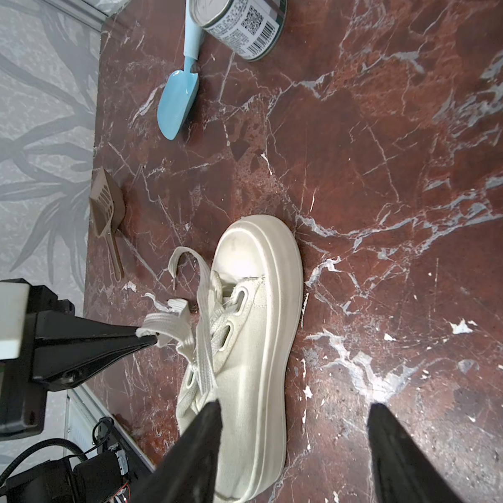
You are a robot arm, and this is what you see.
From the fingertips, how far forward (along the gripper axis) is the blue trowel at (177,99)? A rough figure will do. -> Moving straight along its axis, the tool tip reaches the level of the blue trowel at (177,99) after 0.36 m.
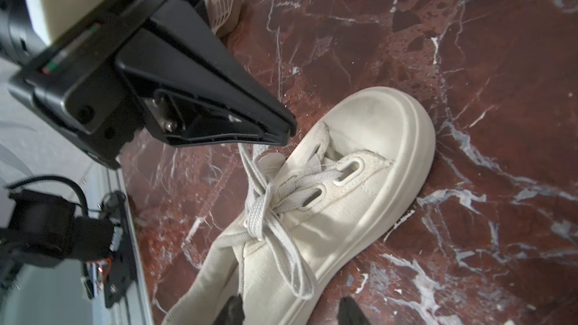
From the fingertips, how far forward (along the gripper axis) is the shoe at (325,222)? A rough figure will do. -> Moving straight along its axis, the tool tip reaches the level of the shoe at (325,222) after 0.08 m.
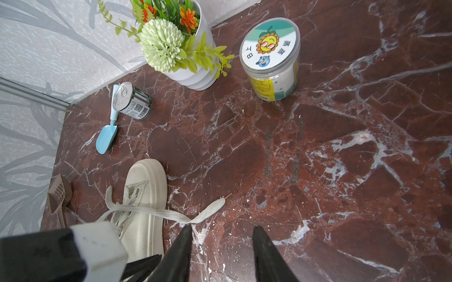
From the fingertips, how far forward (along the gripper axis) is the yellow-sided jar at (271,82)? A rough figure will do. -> Moving straight along its axis, the tool tip reaches the level of the yellow-sided jar at (271,82) after 0.19 m.
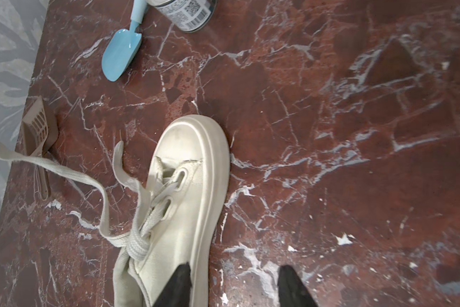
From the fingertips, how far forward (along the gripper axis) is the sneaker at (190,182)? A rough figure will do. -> Moving straight along its axis, the tool tip reaches the level of the sneaker at (190,182) after 0.14 m.
